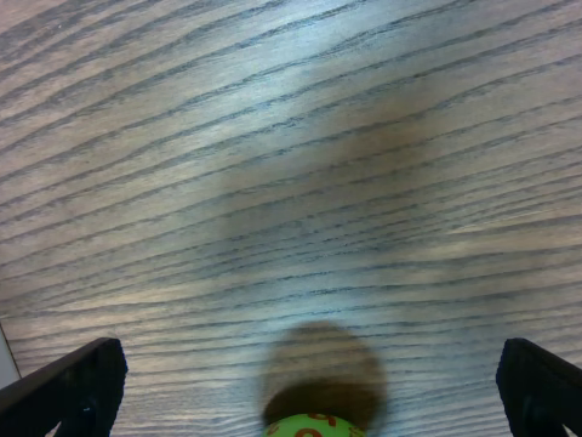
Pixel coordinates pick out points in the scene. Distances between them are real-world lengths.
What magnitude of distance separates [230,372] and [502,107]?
15.6 cm

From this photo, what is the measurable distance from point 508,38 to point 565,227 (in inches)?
2.82

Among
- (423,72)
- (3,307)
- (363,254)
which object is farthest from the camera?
(3,307)

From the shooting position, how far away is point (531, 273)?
149 mm

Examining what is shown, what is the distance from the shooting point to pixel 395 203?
0.147 meters

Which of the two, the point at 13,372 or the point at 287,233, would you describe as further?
the point at 13,372

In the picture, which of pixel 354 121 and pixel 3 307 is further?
pixel 3 307

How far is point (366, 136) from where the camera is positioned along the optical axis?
0.461 feet

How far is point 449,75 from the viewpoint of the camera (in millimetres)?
131

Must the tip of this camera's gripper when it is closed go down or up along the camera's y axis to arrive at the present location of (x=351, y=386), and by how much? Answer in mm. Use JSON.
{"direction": "down", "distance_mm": 41}

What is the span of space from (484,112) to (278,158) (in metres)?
0.074

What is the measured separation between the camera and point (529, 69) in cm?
12.7

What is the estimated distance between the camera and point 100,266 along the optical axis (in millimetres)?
172

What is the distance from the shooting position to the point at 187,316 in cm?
17.4

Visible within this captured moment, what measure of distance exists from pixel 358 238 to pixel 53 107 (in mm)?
127

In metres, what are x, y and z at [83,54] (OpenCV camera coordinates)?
(-0.075, -0.060, 0.144)

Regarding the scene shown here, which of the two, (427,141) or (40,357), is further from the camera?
(40,357)

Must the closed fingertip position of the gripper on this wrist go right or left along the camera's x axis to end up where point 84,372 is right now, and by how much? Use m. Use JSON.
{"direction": "left", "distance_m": 0.045}

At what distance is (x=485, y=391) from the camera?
16.8 cm

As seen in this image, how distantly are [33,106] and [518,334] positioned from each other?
212 mm

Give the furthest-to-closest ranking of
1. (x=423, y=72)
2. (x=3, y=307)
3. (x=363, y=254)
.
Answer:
(x=3, y=307), (x=363, y=254), (x=423, y=72)

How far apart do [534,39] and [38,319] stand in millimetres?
231

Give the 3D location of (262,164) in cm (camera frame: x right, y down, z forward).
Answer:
(-1.1, -2.0, 14.9)

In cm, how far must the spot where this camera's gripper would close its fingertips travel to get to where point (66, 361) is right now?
5.1

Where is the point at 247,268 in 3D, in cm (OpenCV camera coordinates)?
(-1.8, 2.1, 16.3)

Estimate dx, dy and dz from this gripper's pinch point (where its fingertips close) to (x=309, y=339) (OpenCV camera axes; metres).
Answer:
(0.005, 0.018, 0.076)

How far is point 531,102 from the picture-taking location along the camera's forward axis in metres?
0.130
